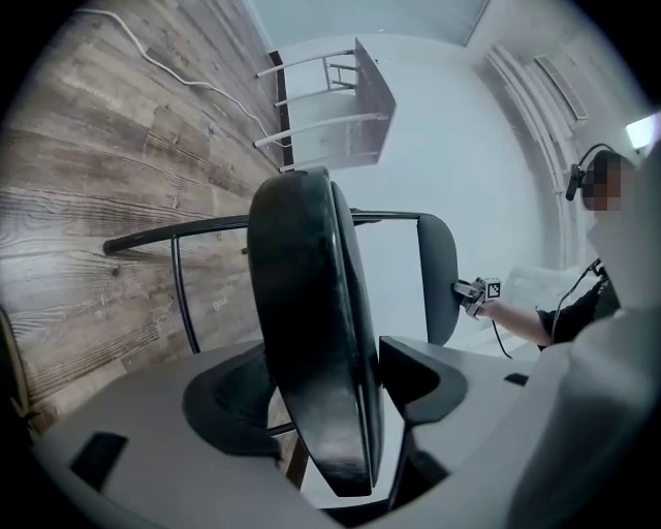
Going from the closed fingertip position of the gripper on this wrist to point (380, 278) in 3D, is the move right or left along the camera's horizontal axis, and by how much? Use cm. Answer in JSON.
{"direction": "right", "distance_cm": 38.3}

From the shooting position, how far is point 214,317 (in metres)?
0.402

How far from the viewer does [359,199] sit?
115.3cm

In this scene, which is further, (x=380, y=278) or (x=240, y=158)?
(x=380, y=278)

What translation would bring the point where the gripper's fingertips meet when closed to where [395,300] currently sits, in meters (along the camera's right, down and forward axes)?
(0.514, 0.235, 1.102)

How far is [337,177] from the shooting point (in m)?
1.146

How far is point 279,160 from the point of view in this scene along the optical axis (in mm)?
1068

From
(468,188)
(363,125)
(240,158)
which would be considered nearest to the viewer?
(240,158)

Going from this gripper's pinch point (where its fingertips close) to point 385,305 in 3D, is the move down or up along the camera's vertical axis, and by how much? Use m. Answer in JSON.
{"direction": "down", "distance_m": 0.279}

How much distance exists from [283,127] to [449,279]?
1.720 metres

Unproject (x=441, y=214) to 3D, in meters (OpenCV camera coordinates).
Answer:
(0.903, -0.416, 1.095)

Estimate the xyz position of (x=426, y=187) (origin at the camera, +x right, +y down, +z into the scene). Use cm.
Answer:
(77.0, -63.1, 108.2)

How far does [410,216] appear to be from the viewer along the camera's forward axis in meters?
0.409

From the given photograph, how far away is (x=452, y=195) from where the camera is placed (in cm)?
106.1

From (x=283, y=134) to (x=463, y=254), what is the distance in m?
1.582

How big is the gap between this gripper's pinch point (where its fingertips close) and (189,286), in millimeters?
454

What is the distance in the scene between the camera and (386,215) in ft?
1.272

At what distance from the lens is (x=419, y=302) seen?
1192mm

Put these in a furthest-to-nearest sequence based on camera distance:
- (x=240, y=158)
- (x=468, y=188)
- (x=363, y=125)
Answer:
(x=468, y=188), (x=363, y=125), (x=240, y=158)

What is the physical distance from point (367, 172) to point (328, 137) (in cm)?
45.6

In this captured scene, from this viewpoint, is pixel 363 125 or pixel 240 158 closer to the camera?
pixel 240 158

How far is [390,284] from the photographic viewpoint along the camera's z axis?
3.947ft

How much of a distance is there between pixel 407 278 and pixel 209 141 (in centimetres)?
144.1

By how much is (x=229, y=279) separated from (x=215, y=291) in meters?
0.080

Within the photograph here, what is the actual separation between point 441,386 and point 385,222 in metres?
1.236

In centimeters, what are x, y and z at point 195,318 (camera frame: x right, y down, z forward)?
(-37.2, 14.8, 33.7)

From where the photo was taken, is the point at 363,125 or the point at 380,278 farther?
the point at 380,278
